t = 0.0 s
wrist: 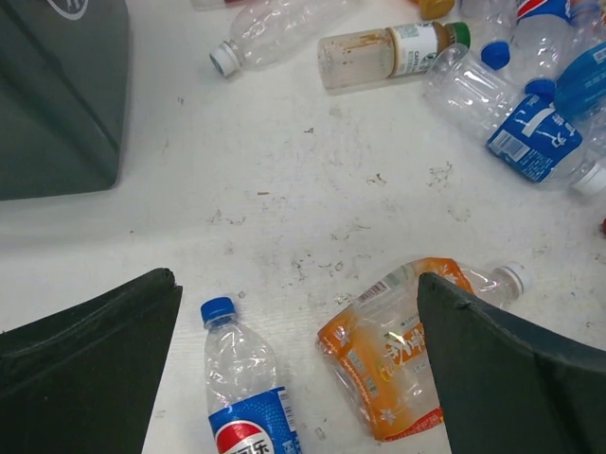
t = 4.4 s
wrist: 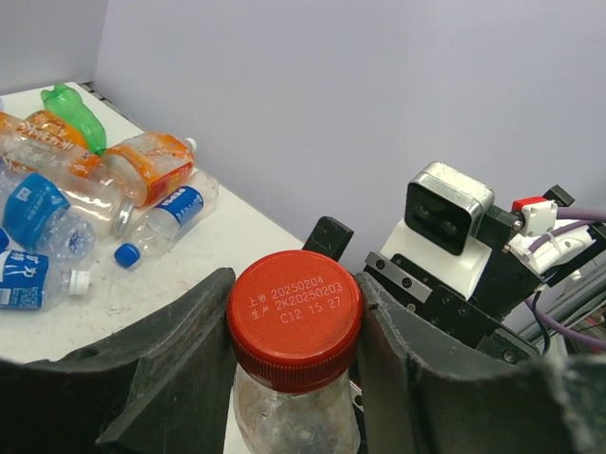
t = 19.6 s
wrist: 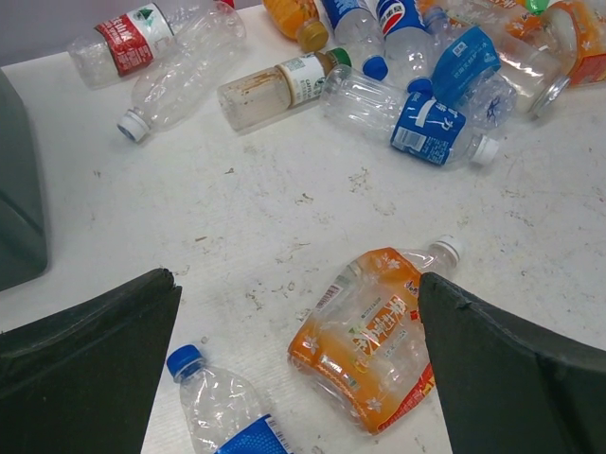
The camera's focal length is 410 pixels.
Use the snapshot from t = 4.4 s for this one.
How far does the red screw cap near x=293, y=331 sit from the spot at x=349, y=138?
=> 673 millimetres
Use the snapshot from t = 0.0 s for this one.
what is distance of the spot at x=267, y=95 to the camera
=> 480 millimetres
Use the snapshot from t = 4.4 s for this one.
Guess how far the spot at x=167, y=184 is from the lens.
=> 694 millimetres
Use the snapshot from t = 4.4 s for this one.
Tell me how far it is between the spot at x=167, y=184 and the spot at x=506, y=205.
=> 594 millimetres
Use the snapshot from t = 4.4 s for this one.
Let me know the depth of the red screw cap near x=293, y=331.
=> 113 millimetres
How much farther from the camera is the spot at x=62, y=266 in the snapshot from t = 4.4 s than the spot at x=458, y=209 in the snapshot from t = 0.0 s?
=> 78 millimetres
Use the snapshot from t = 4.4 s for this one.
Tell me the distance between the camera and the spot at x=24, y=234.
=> 528 millimetres
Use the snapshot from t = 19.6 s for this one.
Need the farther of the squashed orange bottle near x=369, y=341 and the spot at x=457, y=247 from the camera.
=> The spot at x=457, y=247
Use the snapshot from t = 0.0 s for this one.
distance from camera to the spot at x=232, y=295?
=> 400 millimetres
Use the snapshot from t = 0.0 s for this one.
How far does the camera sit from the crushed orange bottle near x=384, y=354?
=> 318 millimetres
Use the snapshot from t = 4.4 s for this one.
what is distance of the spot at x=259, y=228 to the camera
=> 794 millimetres
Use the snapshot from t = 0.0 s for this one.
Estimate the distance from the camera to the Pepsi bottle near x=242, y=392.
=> 329 millimetres
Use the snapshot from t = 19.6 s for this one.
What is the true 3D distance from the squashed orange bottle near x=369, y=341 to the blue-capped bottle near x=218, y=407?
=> 136 millimetres
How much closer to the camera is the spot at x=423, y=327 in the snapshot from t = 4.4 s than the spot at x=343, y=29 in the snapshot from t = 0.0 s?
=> 424 millimetres
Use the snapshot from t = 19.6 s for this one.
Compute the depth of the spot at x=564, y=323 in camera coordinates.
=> 405 millimetres
